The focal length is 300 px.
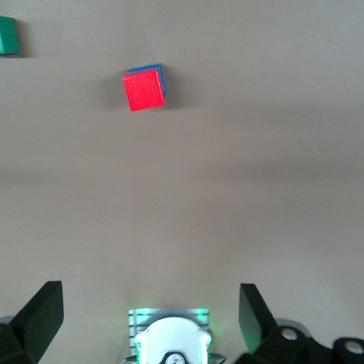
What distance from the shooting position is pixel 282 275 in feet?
2.277

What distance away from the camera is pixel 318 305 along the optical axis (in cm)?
74.0

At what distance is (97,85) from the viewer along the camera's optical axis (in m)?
0.503

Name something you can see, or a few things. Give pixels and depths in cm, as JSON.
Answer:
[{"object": "red block", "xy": [143, 89], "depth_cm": 42.7}, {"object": "blue block", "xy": [155, 67], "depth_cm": 45.8}]

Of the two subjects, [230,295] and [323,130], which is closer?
[323,130]

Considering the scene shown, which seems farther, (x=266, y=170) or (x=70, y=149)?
(x=266, y=170)

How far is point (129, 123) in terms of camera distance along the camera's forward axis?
20.95 inches

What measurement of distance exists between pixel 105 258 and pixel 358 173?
1.794 ft

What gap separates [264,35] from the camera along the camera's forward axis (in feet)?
1.586

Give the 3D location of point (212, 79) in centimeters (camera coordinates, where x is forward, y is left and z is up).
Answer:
(50.8, -5.1, 17.2)

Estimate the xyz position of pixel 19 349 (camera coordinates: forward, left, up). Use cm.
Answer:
(10.4, 5.7, -5.9)

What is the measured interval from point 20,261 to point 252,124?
562 mm

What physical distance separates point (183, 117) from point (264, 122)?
5.73 inches

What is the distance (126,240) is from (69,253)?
129mm

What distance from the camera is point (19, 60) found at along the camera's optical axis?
1.575 ft

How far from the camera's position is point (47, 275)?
664 mm

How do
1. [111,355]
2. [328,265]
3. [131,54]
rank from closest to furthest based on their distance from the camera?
[131,54]
[328,265]
[111,355]

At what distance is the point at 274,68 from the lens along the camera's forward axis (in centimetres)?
50.6
